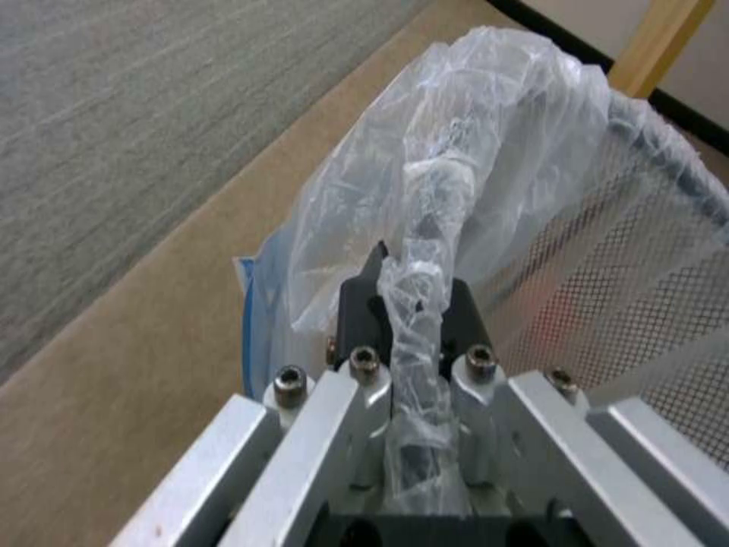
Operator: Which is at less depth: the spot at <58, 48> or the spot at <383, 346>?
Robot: spot at <383, 346>
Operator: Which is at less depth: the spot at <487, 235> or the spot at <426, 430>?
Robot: spot at <426, 430>
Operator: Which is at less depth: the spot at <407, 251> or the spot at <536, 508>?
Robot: spot at <536, 508>
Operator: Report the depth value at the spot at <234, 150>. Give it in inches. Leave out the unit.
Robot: 24.5
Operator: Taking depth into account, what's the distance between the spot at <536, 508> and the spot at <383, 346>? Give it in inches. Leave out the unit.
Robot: 1.9
